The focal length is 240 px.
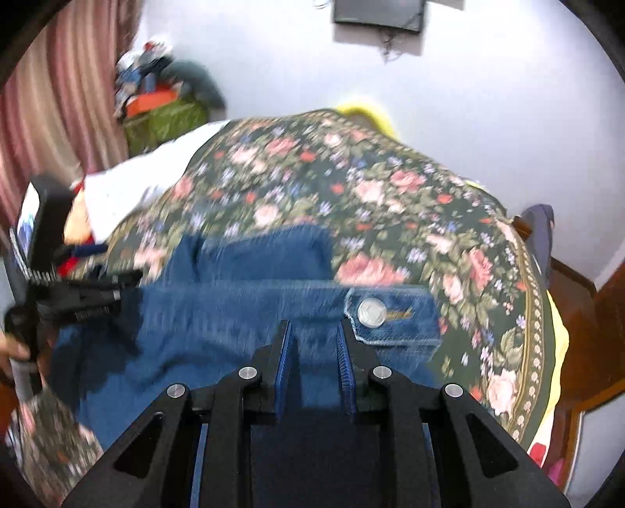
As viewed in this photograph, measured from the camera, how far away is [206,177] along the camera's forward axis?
406 mm

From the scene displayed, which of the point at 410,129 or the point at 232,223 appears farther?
the point at 410,129

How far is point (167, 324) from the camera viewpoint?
0.18 metres

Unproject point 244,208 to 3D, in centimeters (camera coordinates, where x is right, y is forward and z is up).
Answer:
(-11.8, 37.7, 9.1)

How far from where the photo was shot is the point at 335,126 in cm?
45.6

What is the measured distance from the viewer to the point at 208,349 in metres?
0.17

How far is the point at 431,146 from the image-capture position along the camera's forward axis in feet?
3.32

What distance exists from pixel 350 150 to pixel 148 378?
485 millimetres

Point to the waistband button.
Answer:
(371, 311)

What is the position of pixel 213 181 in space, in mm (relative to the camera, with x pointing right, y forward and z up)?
(-192, 402, 154)

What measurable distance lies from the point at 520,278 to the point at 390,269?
0.779 feet

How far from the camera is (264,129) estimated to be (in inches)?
19.34

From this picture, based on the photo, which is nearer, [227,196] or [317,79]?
[227,196]

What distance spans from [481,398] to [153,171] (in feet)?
2.33

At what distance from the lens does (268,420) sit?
0.06 metres

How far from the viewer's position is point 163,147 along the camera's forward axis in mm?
543

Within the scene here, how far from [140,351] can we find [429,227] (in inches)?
15.17
